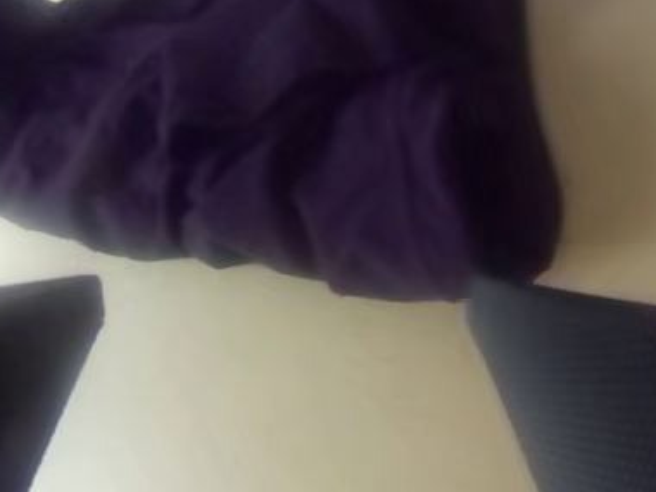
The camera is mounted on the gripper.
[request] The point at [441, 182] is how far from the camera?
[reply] 21.8 cm
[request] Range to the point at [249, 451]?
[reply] 27.8 cm
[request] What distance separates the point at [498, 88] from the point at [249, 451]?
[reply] 20.4 cm
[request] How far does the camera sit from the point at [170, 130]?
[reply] 28.3 cm
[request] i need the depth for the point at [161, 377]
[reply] 31.2 cm
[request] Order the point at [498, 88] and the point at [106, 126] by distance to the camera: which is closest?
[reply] the point at [498, 88]
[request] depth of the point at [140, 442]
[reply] 30.4 cm
